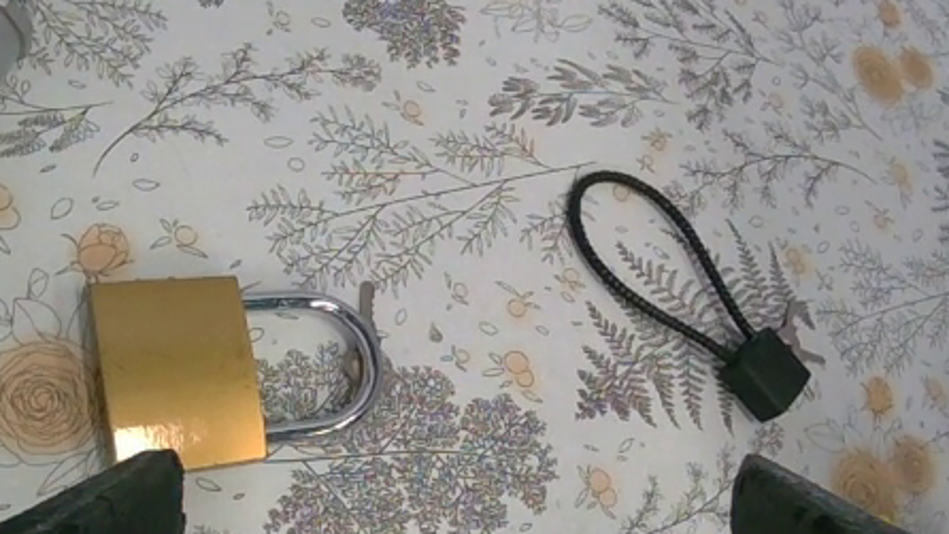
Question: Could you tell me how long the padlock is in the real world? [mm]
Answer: 99 mm

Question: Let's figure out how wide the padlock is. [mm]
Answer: 63 mm

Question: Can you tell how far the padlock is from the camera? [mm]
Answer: 303 mm

